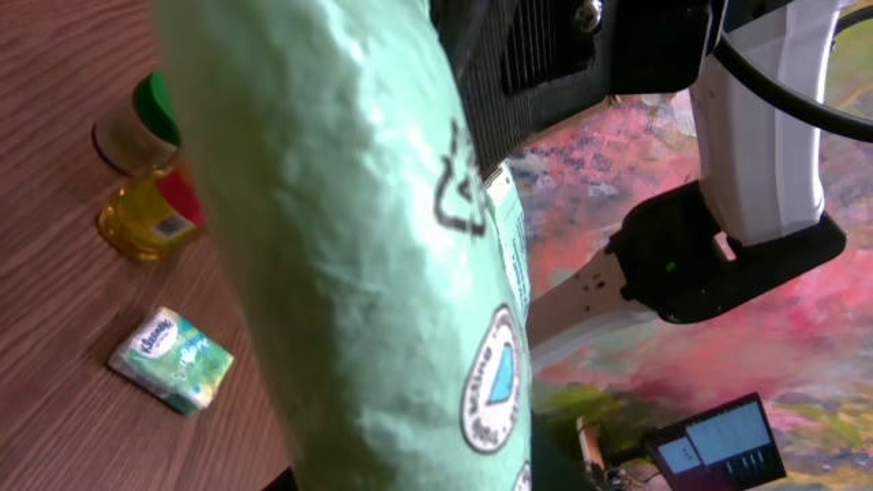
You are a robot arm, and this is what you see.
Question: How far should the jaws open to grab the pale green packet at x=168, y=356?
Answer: Best guess: 2.9 inches.

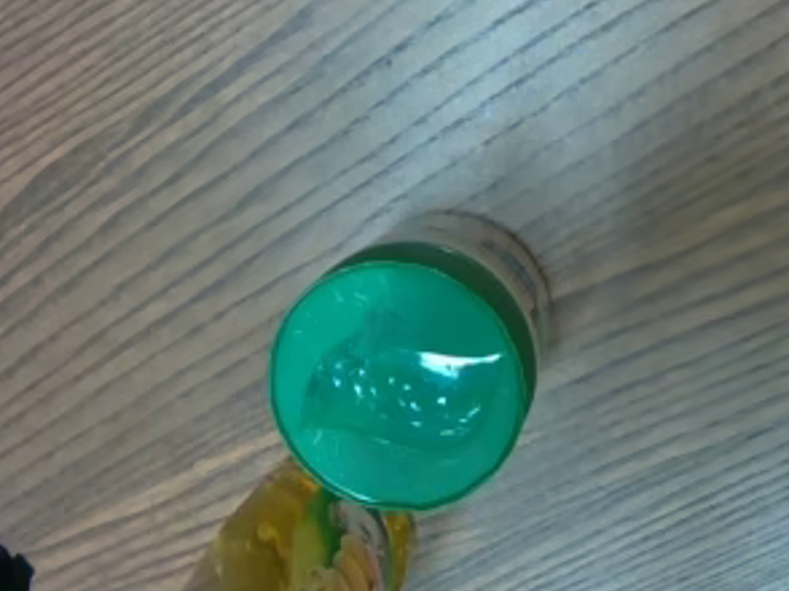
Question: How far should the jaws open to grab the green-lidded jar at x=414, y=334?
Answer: Best guess: 2.5 inches.

